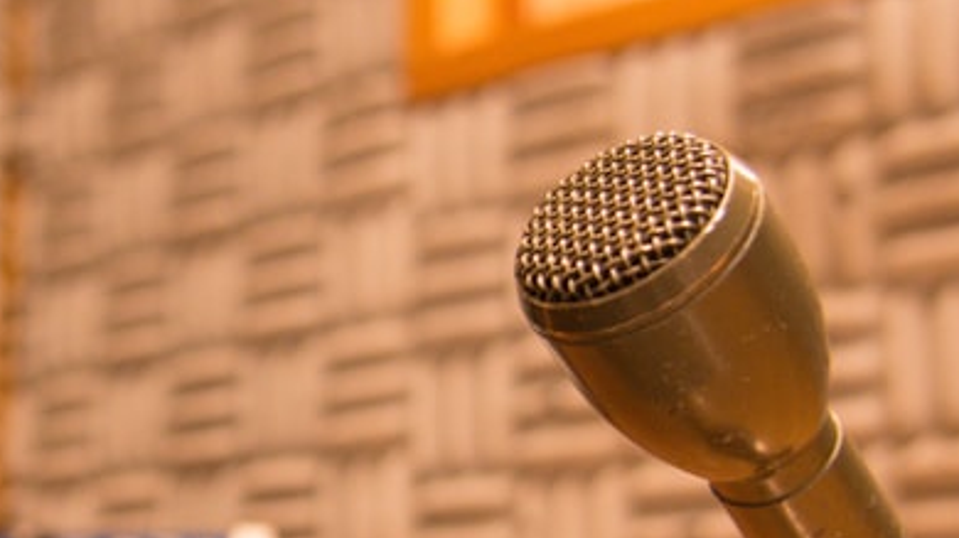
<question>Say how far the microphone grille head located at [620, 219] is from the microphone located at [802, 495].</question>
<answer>5.8 centimetres.</answer>
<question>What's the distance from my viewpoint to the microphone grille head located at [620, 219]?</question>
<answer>33.6 centimetres.</answer>
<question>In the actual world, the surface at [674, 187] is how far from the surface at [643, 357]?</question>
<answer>2.6 centimetres.</answer>
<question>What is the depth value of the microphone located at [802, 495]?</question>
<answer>35.8 centimetres.</answer>
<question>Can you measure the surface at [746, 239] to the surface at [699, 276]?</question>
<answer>1.1 centimetres.</answer>
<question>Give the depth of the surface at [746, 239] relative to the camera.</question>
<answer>33.1 centimetres.</answer>
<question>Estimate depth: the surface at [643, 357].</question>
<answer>33.3 centimetres.</answer>
